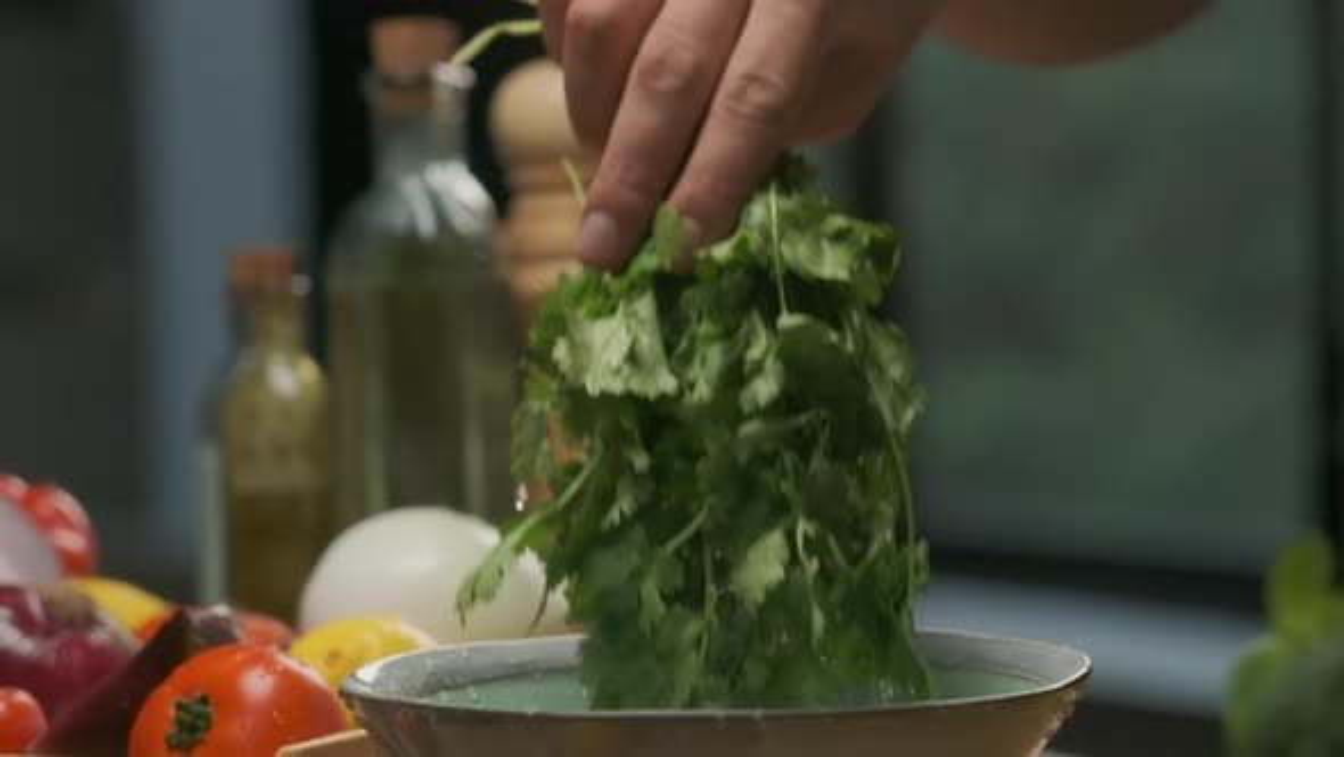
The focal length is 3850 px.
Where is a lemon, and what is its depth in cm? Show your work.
Location: (356, 646)
Endpoints: (292, 655), (429, 635)
Size in the image = √((429 - 292)² + (655 - 635)²) = 138 px
Real size ≈ 4.9 cm
Depth = focal length × real size / size in the image = 3850 × 4.9 / 138 = 136.7 cm
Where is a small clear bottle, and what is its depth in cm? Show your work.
Location: (420, 306)
Endpoints: (415, 23), (424, 502)
Size in the image = √((424 - 415)² + (502 - 23)²) = 479 px
Real size ≈ 20.6 cm
Depth = focal length × real size / size in the image = 3850 × 20.6 / 479 = 165.6 cm
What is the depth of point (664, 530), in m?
1.117
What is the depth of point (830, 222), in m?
1.125
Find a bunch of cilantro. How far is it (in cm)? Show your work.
Location: (727, 464)
Endpoints: (723, 705), (787, 158)
Size in the image = √((787 - 723)² + (705 - 158)²) = 551 px
Real size ≈ 15.9 cm
Depth = focal length × real size / size in the image = 3850 × 15.9 / 551 = 111.1 cm
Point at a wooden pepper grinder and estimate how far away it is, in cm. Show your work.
Location: (536, 194)
Endpoints: (536, 62), (545, 495)
Size in the image = √((545 - 536)² + (495 - 62)²) = 433 px
Real size ≈ 18.4 cm
Depth = focal length × real size / size in the image = 3850 × 18.4 / 433 = 163.6 cm
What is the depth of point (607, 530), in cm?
112.0
